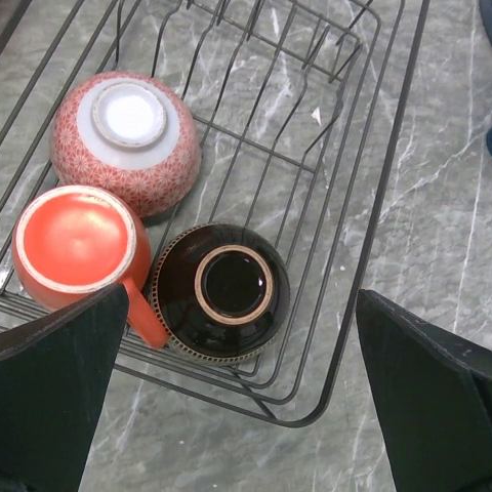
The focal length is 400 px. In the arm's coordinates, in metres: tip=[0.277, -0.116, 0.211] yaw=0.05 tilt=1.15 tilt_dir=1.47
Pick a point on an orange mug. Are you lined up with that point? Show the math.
Orange mug: pixel (79, 240)
Spot straight below the gripper: (188, 318)
Offset right in the picture ≈ -0.066 m
Offset up in the picture ≈ 0.034 m
Picture right, in the arm's axes = (cos(yaw), sin(yaw)) = (cos(0.05), sin(0.05)) = (0.999, 0.050)
Picture up, in the arm's axes = (-sin(yaw), cos(yaw)) = (-0.050, 0.999)
Move = offset right · picture right + offset up · picture up = -0.066 · (0.999, 0.050) + 0.034 · (-0.050, 0.999) = (-0.068, 0.031) m
New position = tip + move = (0.277, -0.116) + (-0.068, 0.031) = (0.209, -0.085) m
Length of the move = √((-0.068)² + 0.031²) = 0.075 m
Lined up (within 0.02 m)? 0.075 ≥ 0.02, so no
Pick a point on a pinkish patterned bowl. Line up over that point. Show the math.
Pinkish patterned bowl: pixel (125, 140)
Spot straight below the gripper: (188, 318)
Offset right in the picture ≈ -0.050 m
Offset up in the picture ≈ 0.115 m
Picture right, in the arm's axes = (cos(yaw), sin(yaw)) = (cos(0.05), sin(0.05)) = (0.999, 0.050)
Picture up, in the arm's axes = (-sin(yaw), cos(yaw)) = (-0.050, 0.999)
Move = offset right · picture right + offset up · picture up = -0.050 · (0.999, 0.050) + 0.115 · (-0.050, 0.999) = (-0.056, 0.112) m
New position = tip + move = (0.277, -0.116) + (-0.056, 0.112) = (0.221, -0.004) m
Length of the move = √((-0.056)² + 0.112²) = 0.125 m
Lined up to begin with (within 0.02 m)? 0.125 ≥ 0.02, so no
